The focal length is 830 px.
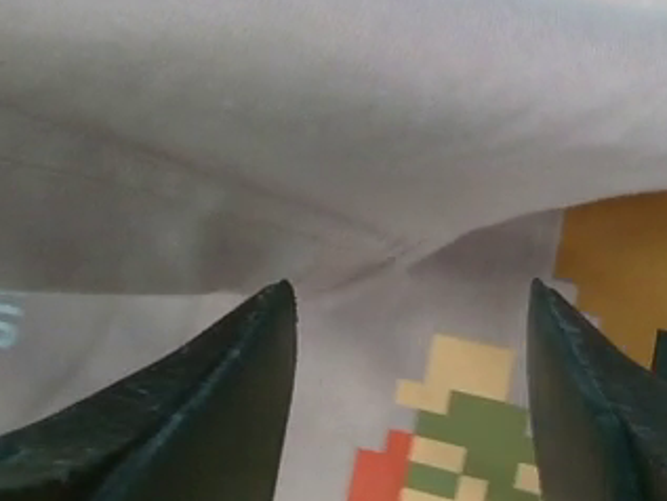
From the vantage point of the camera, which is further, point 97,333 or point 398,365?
point 97,333

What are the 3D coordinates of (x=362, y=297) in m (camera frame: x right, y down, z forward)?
(0.008, 0.013, 0.225)

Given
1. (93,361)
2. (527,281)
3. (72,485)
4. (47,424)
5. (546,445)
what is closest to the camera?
(72,485)

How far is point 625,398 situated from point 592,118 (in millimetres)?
58

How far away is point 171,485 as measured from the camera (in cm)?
8.6

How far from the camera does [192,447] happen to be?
0.093 m

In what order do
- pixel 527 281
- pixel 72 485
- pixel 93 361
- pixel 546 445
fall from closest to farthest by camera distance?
pixel 72 485, pixel 546 445, pixel 527 281, pixel 93 361

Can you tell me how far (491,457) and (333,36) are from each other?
13.4 cm

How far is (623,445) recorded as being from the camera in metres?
0.077

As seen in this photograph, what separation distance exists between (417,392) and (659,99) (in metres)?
0.111

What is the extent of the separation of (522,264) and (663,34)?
0.291 ft

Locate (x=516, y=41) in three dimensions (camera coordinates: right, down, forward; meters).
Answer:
(0.028, -0.033, 0.125)

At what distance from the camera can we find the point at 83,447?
8.3cm

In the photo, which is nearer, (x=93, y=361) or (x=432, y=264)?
(x=432, y=264)

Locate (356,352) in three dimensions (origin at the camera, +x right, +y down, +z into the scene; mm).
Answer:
(7, 27, 225)

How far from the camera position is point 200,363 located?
0.109 m

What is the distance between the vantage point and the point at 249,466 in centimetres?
11.8

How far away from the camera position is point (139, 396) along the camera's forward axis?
0.323 feet

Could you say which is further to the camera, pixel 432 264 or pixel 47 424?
pixel 432 264

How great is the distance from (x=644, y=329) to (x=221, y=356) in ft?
0.429

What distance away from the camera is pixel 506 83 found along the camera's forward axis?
12.5cm

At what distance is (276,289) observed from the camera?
0.476 ft

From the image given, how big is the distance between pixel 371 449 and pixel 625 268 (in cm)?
8.2
